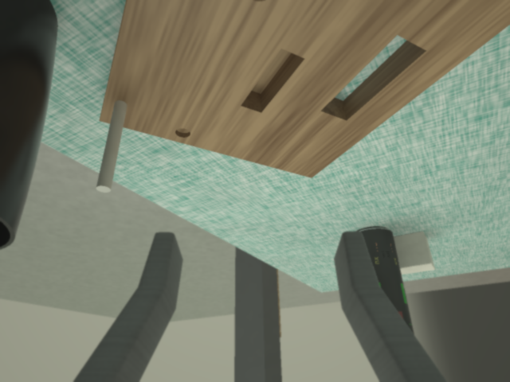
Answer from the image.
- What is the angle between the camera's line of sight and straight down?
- 62°
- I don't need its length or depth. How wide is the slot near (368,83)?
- 22 mm
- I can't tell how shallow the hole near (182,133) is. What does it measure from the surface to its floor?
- 4 mm
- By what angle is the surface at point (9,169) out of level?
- 88°
